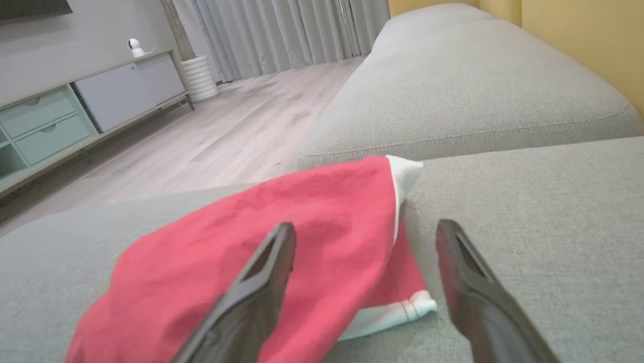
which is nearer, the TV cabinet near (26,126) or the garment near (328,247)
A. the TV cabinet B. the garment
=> B
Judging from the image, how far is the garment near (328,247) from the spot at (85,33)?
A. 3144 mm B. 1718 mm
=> A
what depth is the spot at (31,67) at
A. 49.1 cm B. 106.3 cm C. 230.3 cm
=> C
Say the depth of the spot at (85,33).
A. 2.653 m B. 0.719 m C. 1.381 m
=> A
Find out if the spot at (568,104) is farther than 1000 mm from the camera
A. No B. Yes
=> A
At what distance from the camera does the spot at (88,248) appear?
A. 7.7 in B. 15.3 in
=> B
